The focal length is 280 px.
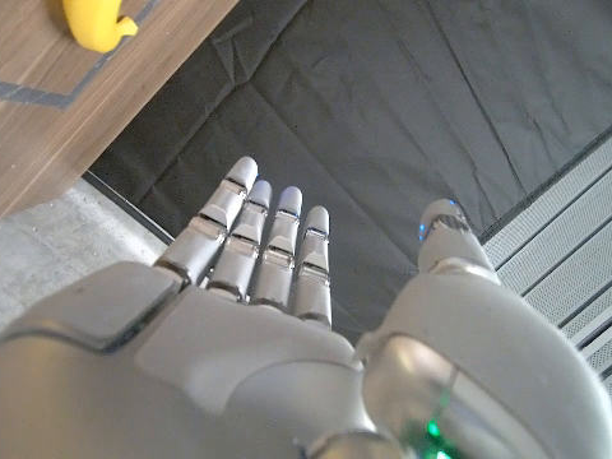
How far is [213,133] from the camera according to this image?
0.631 meters

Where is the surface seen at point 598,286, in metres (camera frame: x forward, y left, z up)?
(1.230, -1.207, -0.219)

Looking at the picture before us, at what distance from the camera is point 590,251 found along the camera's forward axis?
132.4 cm

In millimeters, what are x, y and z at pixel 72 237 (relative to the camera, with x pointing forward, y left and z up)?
(507, 437, -15)

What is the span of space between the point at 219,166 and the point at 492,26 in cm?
69.6

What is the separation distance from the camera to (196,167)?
0.646m

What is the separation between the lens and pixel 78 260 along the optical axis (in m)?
0.480

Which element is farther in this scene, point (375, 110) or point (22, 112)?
point (375, 110)

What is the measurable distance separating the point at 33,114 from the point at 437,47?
0.756m

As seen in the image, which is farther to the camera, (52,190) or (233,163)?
(233,163)

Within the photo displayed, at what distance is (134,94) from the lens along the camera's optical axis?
1.579 feet

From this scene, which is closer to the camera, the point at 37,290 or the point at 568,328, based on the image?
the point at 37,290

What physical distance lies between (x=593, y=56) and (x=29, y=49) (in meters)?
1.114

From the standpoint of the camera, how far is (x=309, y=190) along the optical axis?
72.2 centimetres

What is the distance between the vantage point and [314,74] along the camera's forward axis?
64.1cm

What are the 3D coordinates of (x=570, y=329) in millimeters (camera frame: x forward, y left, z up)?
(1184, -1060, -374)

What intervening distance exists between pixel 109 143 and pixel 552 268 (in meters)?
1.775

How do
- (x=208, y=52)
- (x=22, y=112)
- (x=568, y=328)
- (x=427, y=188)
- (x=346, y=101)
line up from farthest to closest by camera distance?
(x=568, y=328), (x=427, y=188), (x=346, y=101), (x=208, y=52), (x=22, y=112)

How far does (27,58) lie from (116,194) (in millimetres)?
447

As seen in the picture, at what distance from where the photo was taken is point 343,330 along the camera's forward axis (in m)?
0.892

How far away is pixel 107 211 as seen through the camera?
637 millimetres

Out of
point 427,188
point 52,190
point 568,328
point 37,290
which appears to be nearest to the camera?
point 37,290

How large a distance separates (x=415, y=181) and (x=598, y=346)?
1006mm
